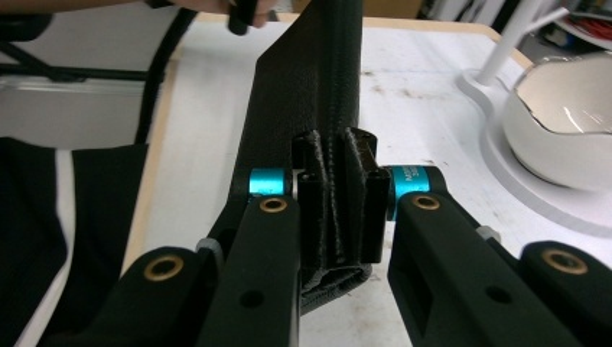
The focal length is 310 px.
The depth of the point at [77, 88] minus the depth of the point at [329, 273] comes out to 121.7 cm.
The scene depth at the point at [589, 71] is 30.2 cm.
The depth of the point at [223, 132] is 30.9 cm.
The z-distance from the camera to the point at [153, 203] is 24.7 cm.
